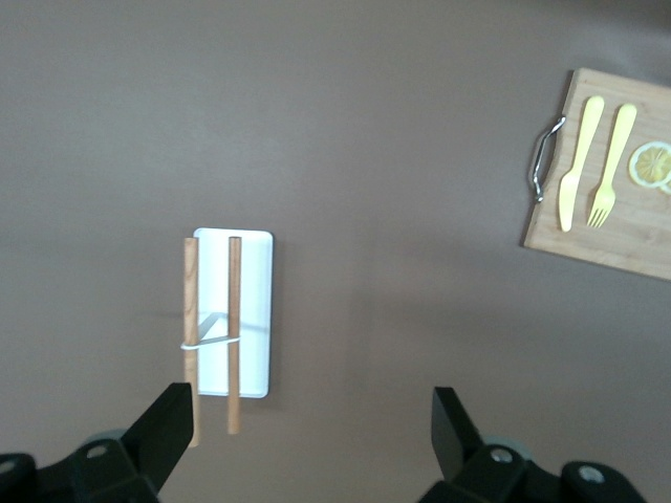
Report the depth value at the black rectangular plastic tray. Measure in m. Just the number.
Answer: Not found
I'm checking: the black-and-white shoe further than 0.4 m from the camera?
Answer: Not visible
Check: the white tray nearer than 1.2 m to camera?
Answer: Yes
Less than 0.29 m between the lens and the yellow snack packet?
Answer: Not in the image
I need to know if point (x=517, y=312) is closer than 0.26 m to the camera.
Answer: No
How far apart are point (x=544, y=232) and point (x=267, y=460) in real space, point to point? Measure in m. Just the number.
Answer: 0.516
